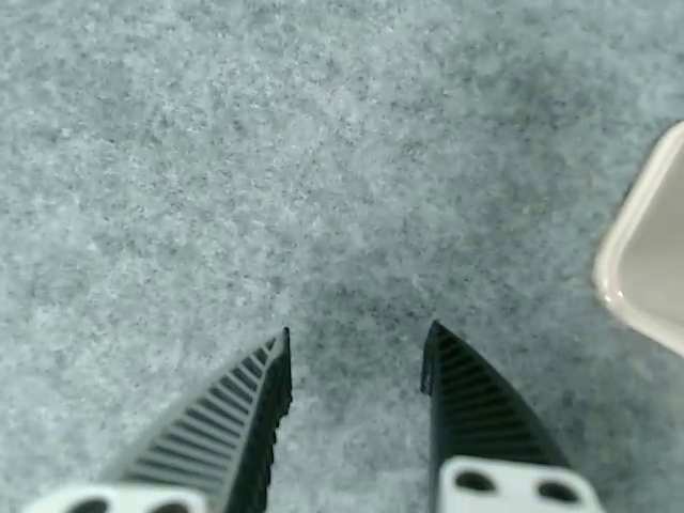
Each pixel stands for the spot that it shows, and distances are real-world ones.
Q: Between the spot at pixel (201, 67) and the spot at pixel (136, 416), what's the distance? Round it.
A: Around 9 cm
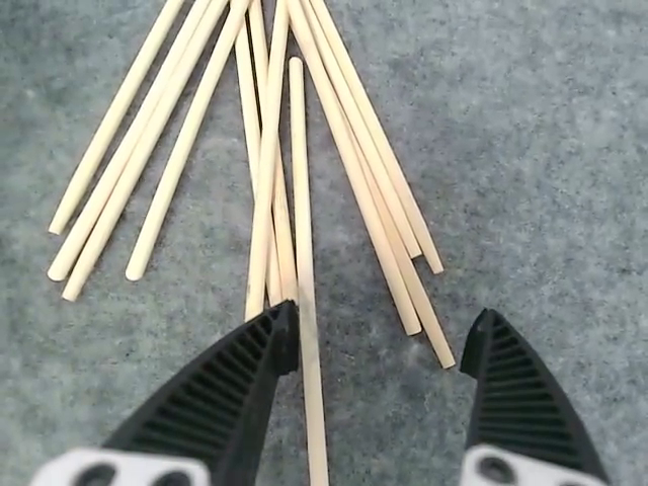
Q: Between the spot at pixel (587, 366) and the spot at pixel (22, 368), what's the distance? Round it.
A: Around 19 cm
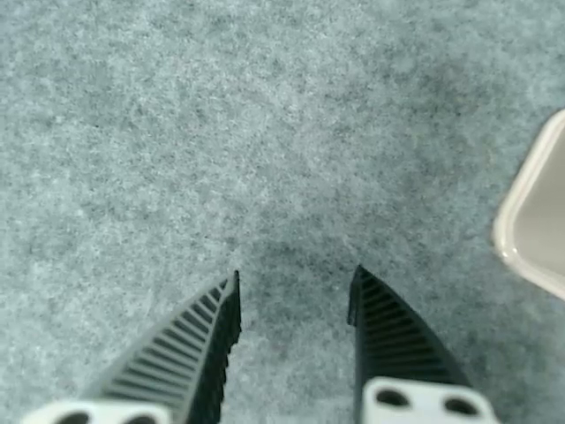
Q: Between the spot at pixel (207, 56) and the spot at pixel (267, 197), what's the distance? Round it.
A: Around 5 cm
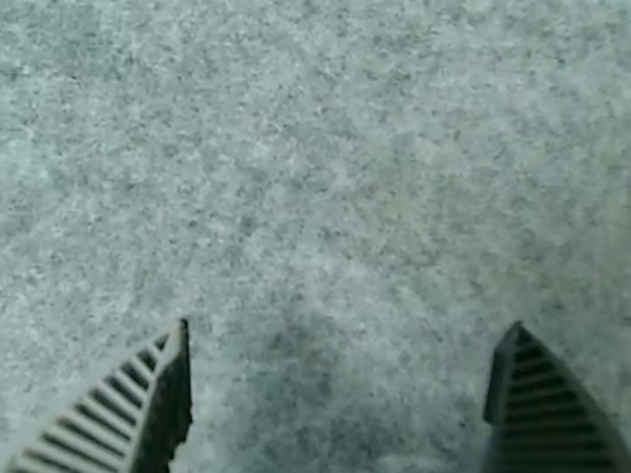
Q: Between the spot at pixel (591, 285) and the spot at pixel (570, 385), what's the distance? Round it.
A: Around 6 cm
